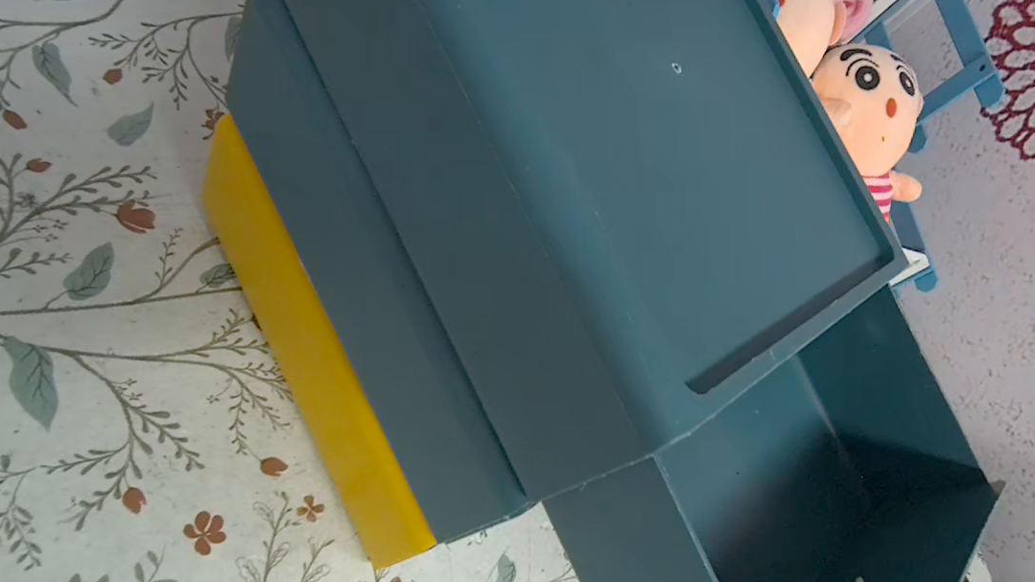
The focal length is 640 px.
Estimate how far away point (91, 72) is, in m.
0.325
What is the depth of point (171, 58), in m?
0.353
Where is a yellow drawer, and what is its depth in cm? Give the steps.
Position in the image: (310, 352)
Endpoints: (211, 152), (407, 559)
Apparent size = √((407 - 211)² + (559 - 152)²) = 452 px
Actual size ≈ 19.3 cm
Depth = focal length · actual size / apparent size = 640 · 19.3 / 452 = 27.3 cm
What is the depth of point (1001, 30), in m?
0.676
